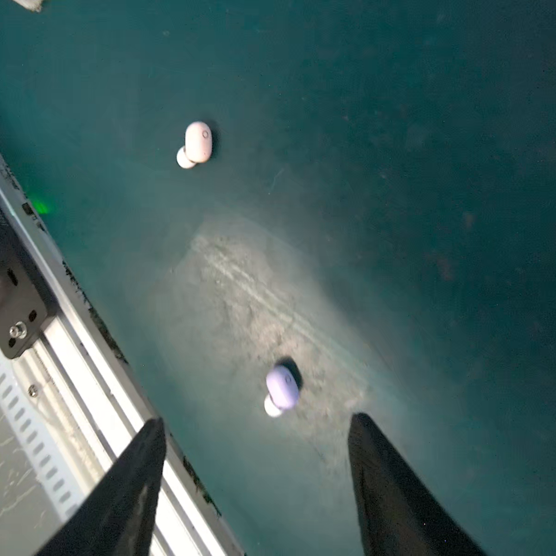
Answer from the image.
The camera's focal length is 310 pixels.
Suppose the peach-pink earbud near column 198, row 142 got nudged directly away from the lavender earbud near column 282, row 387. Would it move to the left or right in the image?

Left

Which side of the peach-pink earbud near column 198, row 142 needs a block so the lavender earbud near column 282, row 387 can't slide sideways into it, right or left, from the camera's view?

Right

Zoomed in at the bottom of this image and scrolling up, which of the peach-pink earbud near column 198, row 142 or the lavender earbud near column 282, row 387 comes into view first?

The lavender earbud

